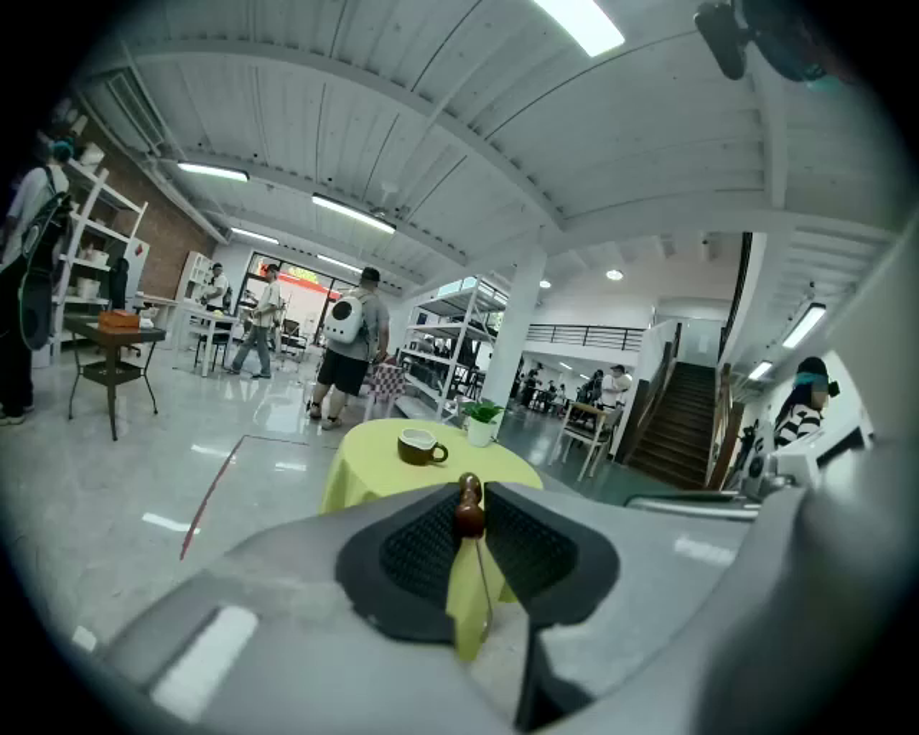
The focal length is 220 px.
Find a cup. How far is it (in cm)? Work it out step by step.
Position in the image: (417, 442)
Edges: (398, 447), (444, 447)
Span in pixels = 444 - 398 = 46 px
Actual span ≈ 11.3 cm
Depth = focal length × actual span / span in pixels = 220 × 11.3 / 46 = 54.0 cm
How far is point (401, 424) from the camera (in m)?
0.77
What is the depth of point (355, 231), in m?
3.17
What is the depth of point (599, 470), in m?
2.15
